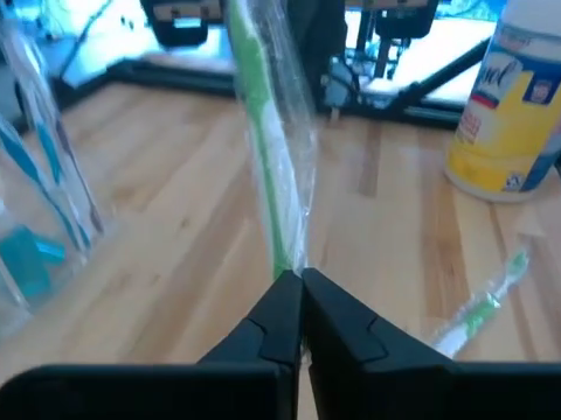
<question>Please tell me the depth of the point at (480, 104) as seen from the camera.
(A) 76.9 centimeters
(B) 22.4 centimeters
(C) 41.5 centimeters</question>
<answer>(C)</answer>
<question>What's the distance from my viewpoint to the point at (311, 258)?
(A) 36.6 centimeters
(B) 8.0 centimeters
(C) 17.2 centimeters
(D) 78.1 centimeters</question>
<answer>(A)</answer>
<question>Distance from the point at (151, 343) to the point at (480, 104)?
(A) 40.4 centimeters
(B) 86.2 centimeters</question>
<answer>(A)</answer>
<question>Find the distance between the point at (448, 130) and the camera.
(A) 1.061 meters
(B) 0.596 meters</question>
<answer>(B)</answer>
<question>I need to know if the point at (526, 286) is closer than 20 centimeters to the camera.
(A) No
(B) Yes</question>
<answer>(A)</answer>
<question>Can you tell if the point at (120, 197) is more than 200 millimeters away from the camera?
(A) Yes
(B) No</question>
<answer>(A)</answer>
